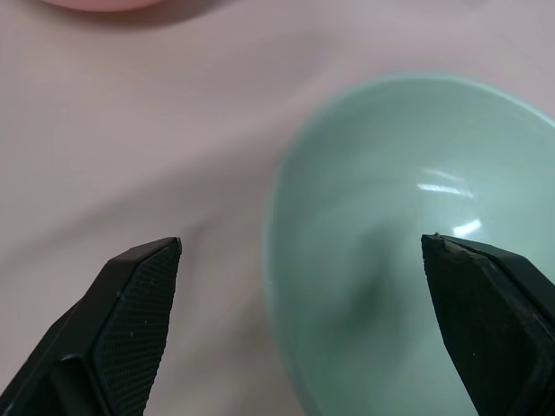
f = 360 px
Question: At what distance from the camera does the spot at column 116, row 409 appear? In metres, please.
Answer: 0.062

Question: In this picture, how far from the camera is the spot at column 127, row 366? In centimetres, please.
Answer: 6.6

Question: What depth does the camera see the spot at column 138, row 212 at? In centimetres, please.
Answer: 13.6

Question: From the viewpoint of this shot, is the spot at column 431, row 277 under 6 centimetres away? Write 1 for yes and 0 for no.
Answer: 0

